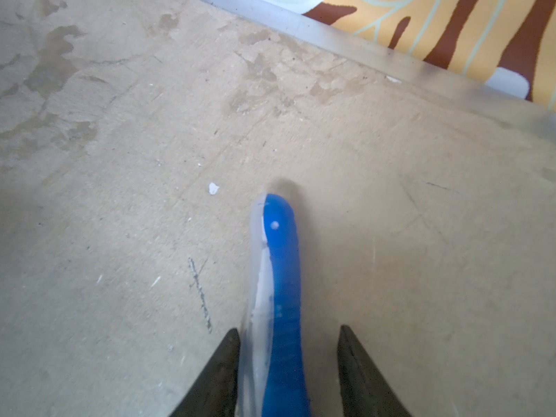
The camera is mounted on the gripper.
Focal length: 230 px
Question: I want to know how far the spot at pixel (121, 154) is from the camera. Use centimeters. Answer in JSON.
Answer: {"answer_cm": 11.8}

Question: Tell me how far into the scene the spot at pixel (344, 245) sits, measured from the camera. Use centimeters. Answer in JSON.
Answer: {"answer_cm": 10.1}

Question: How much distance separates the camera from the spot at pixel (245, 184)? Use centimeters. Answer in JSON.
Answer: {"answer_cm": 11.1}

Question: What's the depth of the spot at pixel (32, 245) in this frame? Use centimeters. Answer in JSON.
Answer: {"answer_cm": 10.9}

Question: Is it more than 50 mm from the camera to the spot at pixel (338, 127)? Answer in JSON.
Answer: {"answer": true}

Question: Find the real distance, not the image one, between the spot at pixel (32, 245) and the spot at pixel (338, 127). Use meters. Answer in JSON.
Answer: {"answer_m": 0.150}

